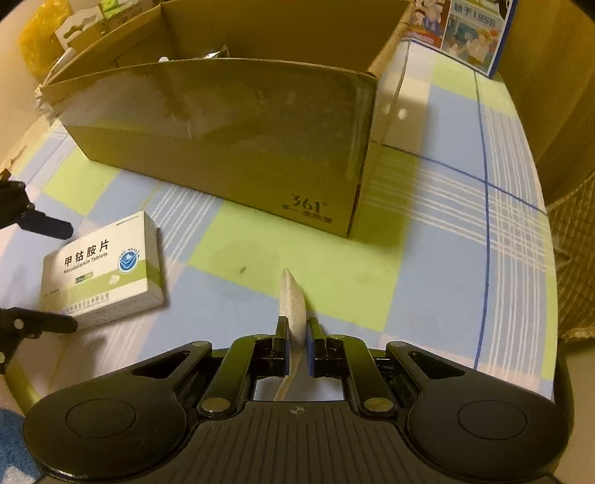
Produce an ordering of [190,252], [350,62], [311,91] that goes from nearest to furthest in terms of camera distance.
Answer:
1. [311,91]
2. [190,252]
3. [350,62]

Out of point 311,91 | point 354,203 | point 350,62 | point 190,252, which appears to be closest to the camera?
point 311,91

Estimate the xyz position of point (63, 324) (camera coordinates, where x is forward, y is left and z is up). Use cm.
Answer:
(14.2, 16.6, -4.7)

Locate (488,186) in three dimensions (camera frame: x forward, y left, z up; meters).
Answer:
(0.219, -0.187, 0.070)

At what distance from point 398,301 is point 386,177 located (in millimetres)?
109

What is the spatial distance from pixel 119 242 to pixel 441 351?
239 millimetres

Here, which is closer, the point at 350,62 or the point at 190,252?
the point at 190,252

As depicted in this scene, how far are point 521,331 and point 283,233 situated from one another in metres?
0.21

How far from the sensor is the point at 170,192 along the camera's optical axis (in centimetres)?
22.7

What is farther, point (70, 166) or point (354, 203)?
point (70, 166)

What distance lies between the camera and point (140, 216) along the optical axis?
187 millimetres

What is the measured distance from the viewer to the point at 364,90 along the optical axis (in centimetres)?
9.1

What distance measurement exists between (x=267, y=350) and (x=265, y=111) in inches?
4.17

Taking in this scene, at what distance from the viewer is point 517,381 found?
0.468ft

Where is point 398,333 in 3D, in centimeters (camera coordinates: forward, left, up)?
(16.8, -6.6, -4.9)

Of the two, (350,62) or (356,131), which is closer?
(356,131)

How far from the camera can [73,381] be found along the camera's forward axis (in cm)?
15.3

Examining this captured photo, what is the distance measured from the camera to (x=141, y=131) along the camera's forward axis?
0.17 metres

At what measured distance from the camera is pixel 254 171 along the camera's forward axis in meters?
0.17

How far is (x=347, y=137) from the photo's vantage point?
4.56 inches

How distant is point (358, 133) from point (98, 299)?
7.43 inches

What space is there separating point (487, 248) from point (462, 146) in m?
0.12

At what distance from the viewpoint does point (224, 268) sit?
0.19 m
